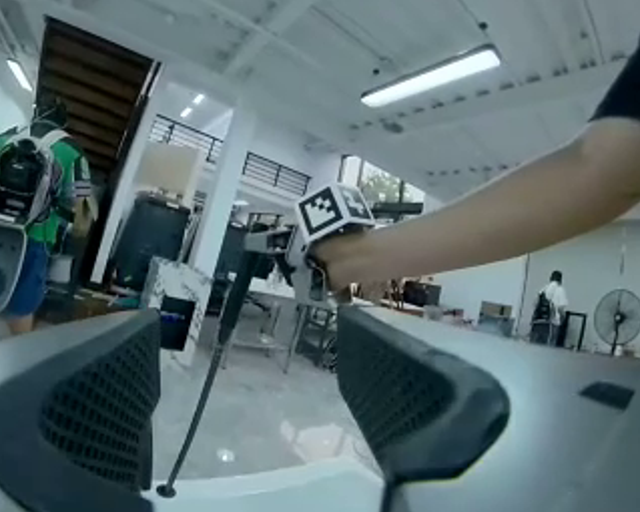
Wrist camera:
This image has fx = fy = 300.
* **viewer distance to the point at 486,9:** 59.3 in
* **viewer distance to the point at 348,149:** 151.9 in
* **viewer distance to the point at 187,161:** 148.8 in
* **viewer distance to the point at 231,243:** 126.3 in
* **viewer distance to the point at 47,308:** 77.8 in
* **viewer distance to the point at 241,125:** 110.6 in
